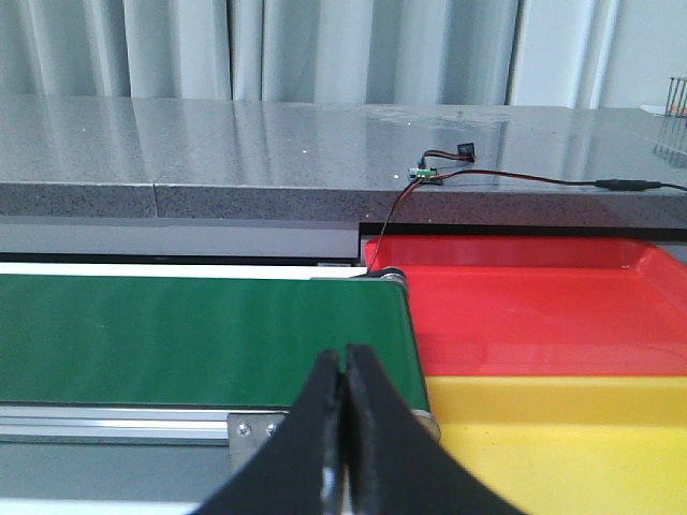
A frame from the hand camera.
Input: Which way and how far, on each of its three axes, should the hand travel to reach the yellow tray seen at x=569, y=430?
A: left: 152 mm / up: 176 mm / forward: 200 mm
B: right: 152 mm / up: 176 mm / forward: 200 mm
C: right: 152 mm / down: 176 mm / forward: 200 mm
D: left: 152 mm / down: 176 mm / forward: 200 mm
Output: C
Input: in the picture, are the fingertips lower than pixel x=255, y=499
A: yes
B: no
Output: B
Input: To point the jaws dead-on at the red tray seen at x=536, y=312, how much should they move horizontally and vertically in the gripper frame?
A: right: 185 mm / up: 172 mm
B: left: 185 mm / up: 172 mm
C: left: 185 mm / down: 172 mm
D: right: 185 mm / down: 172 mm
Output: D
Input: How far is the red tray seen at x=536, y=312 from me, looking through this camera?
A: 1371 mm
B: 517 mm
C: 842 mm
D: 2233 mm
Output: B
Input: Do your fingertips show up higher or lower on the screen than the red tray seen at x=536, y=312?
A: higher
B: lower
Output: B
